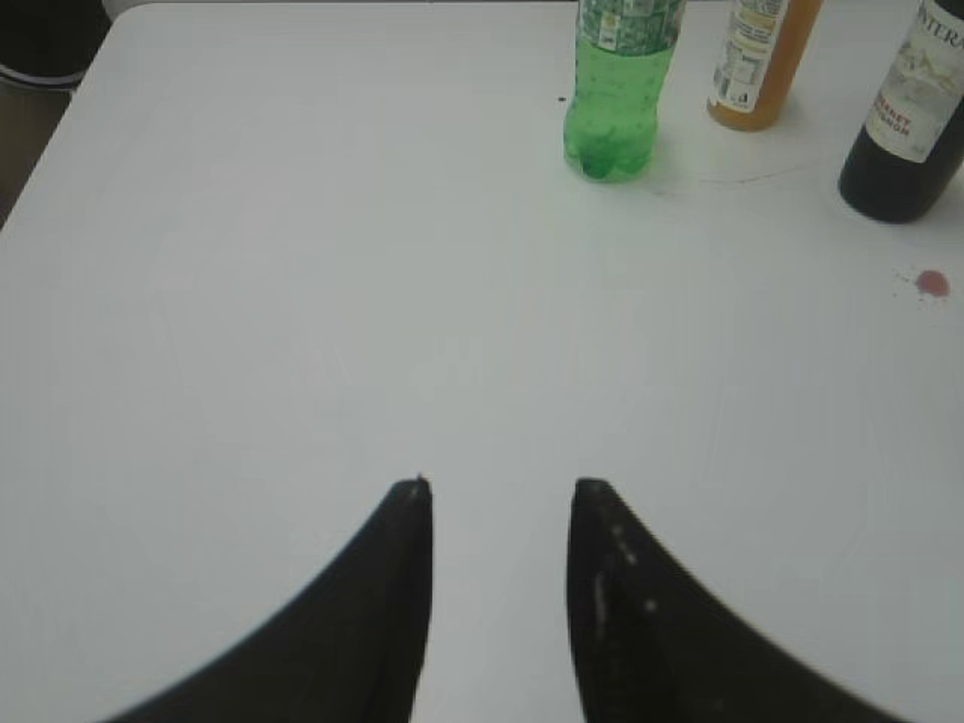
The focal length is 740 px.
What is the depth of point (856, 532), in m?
0.321
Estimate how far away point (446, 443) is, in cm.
33.6
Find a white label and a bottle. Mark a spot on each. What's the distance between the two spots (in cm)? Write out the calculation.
White label: at (734, 67), depth ≈ 46.8 cm
Bottle: at (624, 36), depth ≈ 38.3 cm
Difference in the image plane ≈ 8.6 cm
Depth difference = 46.8 - 38.3 = 8.5 cm
Straight-line distance = √(difference in the image plane² + depth difference²) = √(8.6² + 8.5²) = 12.1 cm
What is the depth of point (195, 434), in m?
0.333
